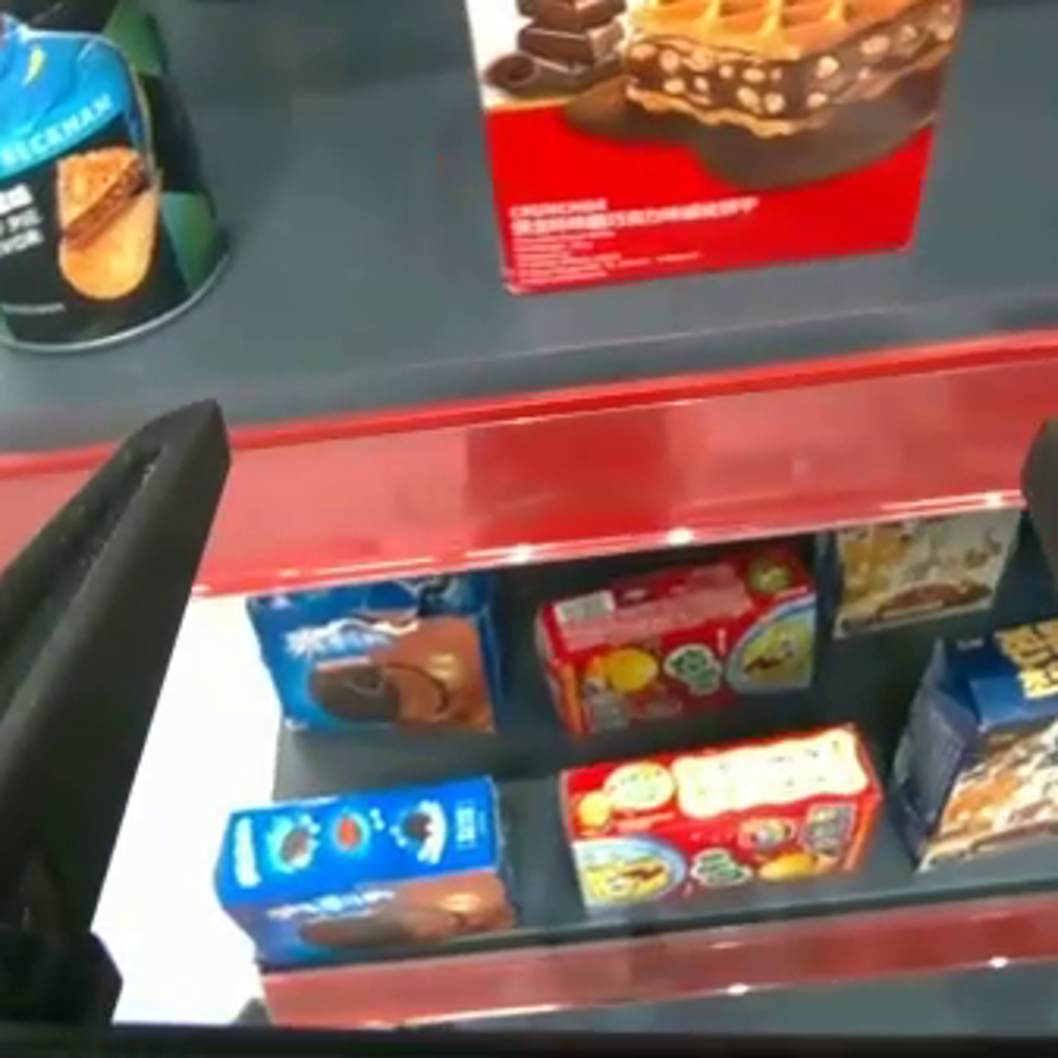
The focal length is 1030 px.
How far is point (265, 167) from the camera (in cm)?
28.7
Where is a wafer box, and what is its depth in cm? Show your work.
Pixel: (714, 58)
Endpoints: (488, 109), (937, 109)
Span in the image = 937 - 488 = 449 px
Physical span ≈ 9.2 cm
Depth = focal length × physical span / span in the image = 1030 × 9.2 / 449 = 21.1 cm
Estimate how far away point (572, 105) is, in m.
0.202
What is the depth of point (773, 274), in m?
0.235
